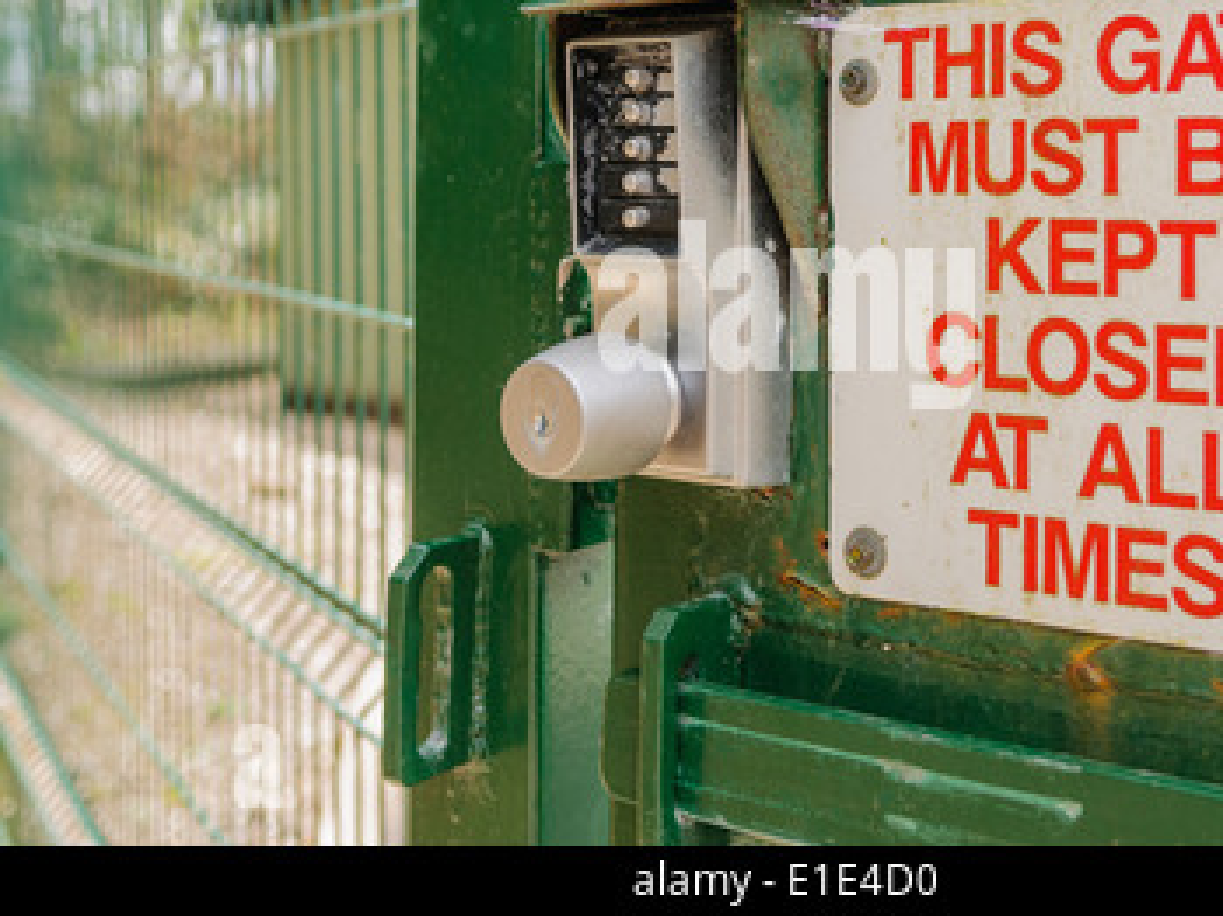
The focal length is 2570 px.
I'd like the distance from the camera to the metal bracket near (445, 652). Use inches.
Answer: Somewhere near 46.6 in.
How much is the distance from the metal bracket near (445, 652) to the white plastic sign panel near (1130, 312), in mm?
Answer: Just about 399 mm.
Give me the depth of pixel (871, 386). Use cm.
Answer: That's 101.7 cm.
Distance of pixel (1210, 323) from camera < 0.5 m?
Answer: no
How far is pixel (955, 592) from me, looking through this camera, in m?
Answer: The depth is 0.997 m.
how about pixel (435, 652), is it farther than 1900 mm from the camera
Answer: no
